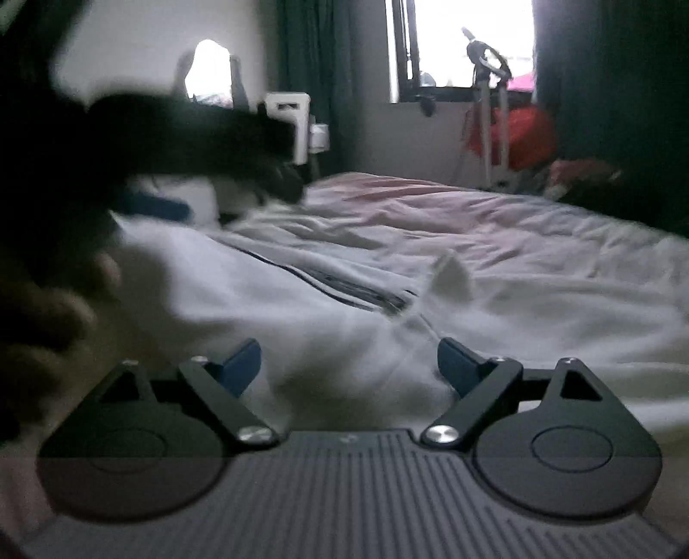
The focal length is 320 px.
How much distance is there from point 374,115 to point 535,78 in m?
0.980

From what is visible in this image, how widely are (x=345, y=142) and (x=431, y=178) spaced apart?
59.0 centimetres

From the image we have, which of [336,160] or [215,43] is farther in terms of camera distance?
[336,160]

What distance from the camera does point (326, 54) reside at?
1.670 metres

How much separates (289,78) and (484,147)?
1.438 metres

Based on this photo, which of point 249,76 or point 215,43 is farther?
point 249,76

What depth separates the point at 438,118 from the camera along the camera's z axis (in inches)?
61.83

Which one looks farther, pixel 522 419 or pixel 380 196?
pixel 380 196

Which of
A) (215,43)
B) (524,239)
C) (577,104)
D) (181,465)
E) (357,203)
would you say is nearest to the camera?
(181,465)

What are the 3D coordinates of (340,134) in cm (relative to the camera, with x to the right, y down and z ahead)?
(-5.7, -84.5, 187.0)

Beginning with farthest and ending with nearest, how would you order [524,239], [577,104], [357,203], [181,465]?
1. [577,104]
2. [357,203]
3. [524,239]
4. [181,465]

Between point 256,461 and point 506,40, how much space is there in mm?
1983

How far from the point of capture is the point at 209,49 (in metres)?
1.358

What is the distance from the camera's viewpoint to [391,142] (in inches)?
70.20

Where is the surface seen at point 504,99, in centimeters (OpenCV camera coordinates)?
(62.7, -69.2, 104.9)

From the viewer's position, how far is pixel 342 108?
1.790 m

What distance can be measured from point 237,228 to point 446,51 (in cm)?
173.7

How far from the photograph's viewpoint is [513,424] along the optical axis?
5.4cm

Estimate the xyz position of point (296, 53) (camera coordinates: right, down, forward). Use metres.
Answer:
(-0.350, -1.405, 1.714)

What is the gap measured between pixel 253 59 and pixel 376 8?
0.833m

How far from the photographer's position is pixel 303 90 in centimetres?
181.0

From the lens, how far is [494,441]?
51mm

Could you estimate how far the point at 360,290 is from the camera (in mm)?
343
